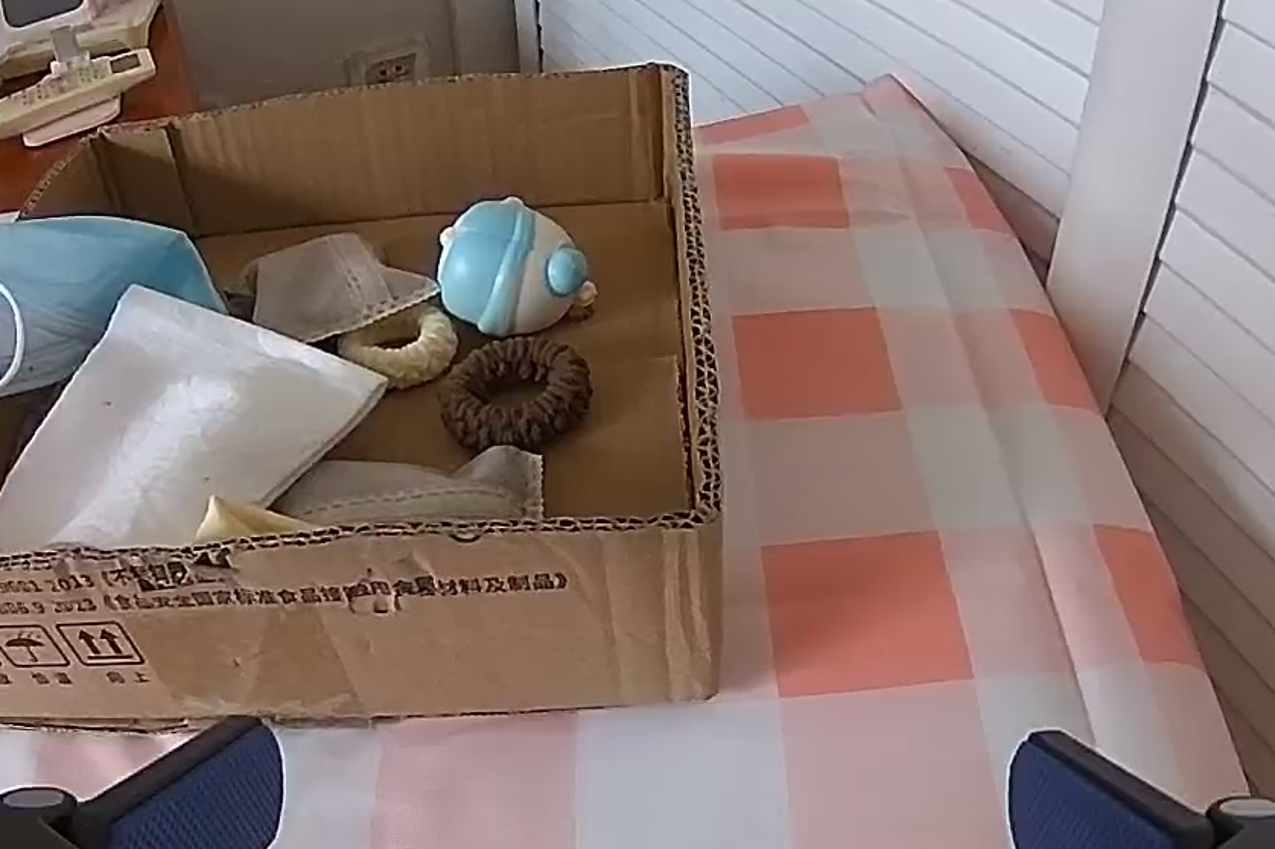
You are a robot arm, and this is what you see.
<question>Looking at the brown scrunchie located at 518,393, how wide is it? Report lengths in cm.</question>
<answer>Around 4.9 centimetres, I'd say.</answer>
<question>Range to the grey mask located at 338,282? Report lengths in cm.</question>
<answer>About 38.8 centimetres from the camera.</answer>
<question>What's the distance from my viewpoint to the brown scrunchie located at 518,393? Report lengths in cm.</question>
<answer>The camera is 37.4 centimetres from the brown scrunchie located at 518,393.</answer>
